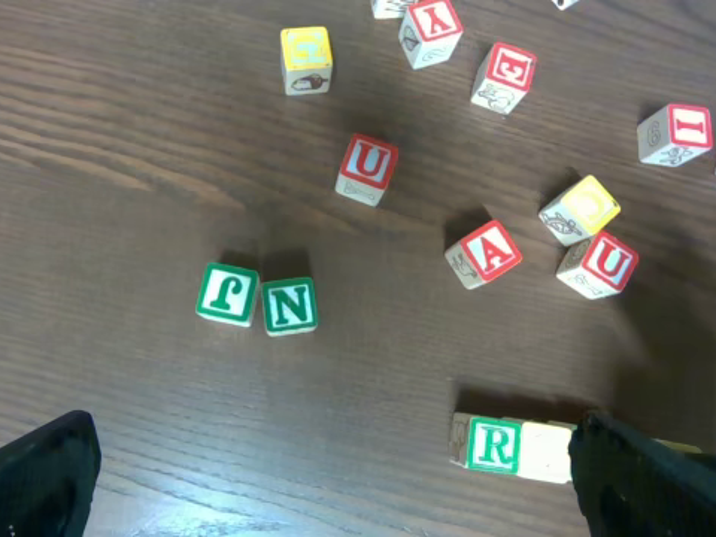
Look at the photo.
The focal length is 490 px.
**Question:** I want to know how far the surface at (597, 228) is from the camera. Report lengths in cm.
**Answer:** 31.0 cm

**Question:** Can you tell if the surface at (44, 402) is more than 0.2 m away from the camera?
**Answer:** Yes

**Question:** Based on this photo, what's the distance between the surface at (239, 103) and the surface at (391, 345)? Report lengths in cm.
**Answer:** 19.0 cm

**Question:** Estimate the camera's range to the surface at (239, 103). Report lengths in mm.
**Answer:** 324 mm

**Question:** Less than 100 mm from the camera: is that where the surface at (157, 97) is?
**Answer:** No

